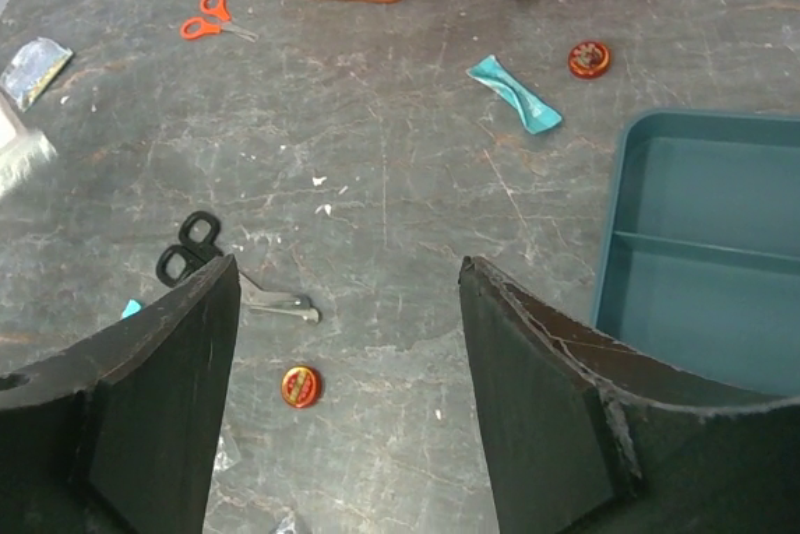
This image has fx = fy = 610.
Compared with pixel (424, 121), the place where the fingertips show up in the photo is lower.
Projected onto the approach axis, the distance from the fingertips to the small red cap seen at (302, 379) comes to 2.8 in.
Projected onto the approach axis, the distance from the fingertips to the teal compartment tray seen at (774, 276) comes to 3.4 in.
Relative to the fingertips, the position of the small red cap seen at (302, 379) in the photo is lower.
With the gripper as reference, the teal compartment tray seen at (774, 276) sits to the right.
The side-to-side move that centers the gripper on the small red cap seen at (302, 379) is 1.2 in left.
